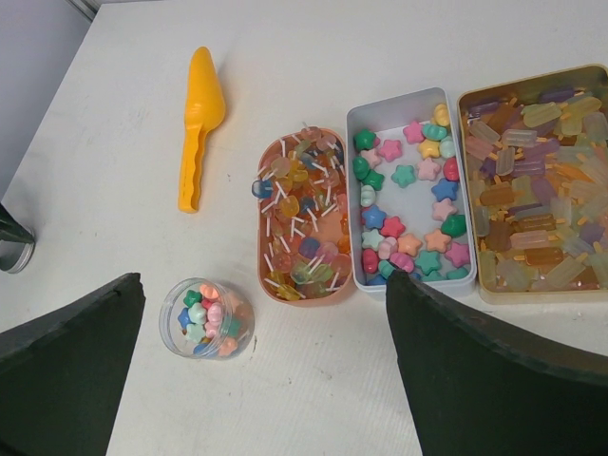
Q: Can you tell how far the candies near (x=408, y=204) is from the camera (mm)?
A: 426mm
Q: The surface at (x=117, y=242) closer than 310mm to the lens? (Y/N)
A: N
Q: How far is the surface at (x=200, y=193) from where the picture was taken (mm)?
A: 538mm
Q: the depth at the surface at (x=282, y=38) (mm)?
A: 572mm
